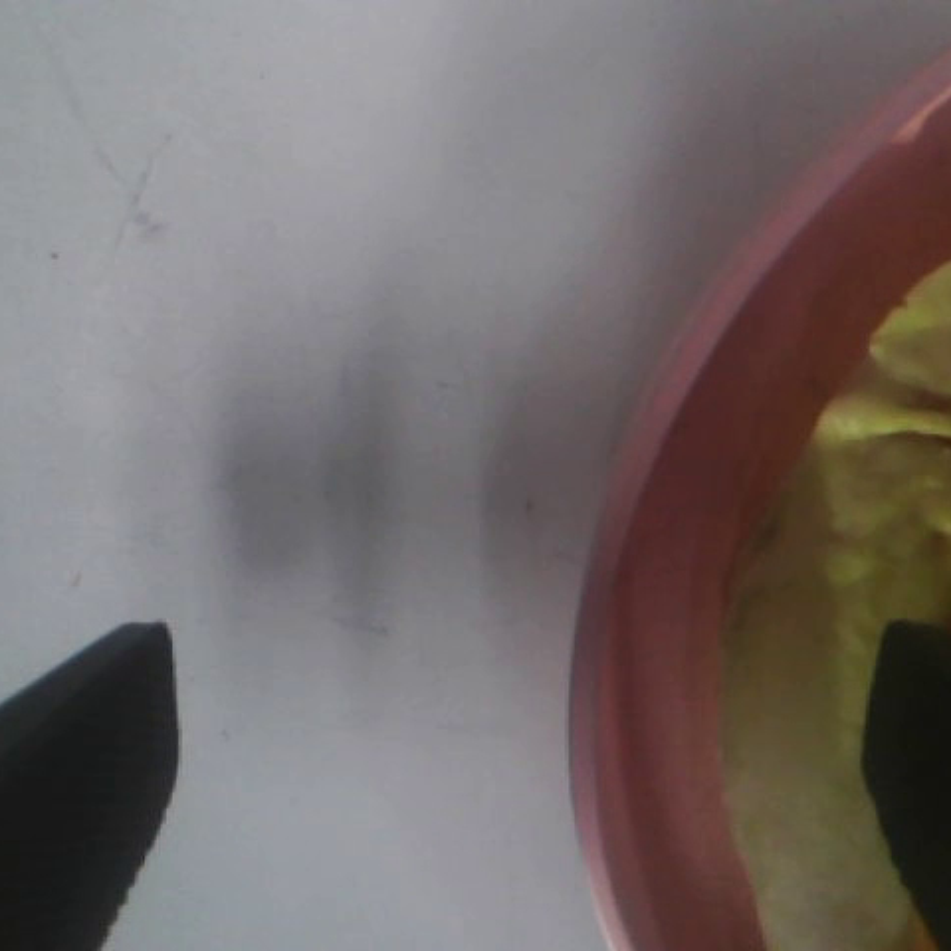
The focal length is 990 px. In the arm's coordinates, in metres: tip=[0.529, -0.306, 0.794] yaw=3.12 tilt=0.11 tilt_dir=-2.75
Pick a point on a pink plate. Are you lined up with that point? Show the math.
Pink plate: at (688, 516)
Spot straight below the gripper: (498, 555)
Offset right in the image ≈ 0.027 m
Offset up in the image ≈ 0.011 m
Image right, in the arm's axes = (cos(yaw), sin(yaw)) = (cos(3.12), sin(3.12)) = (-1.000, 0.022)
Image up, in the arm's axes = (-sin(yaw), cos(yaw)) = (-0.022, -1.000)
Move = offset right × image right + offset up × image up = 0.027 × (-1.000, 0.022) + 0.011 × (-0.022, -1.000) = (-0.027, -0.010) m
Goal = tip + move = (0.529, -0.306) + (-0.027, -0.010) = (0.502, -0.316) m
Distance to move = √((-0.027)² + (-0.010)²) = 0.029 m
Lined up (within 0.02 m)? 0.029 ≥ 0.02, so no
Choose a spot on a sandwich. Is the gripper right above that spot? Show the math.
Sandwich: at (884, 494)
Spot straight below the gripper: (498, 555)
Offset right in the image ≈ 0.051 m
Offset up in the image ≈ 0.017 m
Image right, in the arm's axes = (cos(yaw), sin(yaw)) = (cos(3.12), sin(3.12)) = (-1.000, 0.022)
Image up, in the arm's axes = (-sin(yaw), cos(yaw)) = (-0.022, -1.000)
Move = offset right × image right + offset up × image up = 0.051 × (-1.000, 0.022) + 0.017 × (-0.022, -1.000) = (-0.051, -0.016) m
Goal = tip + move = (0.529, -0.306) + (-0.051, -0.016) = (0.478, -0.322) m
Distance to move = √((-0.051)² + (-0.016)²) = 0.053 m
Lined up (within 0.02 m)? 0.053 ≥ 0.02, so no
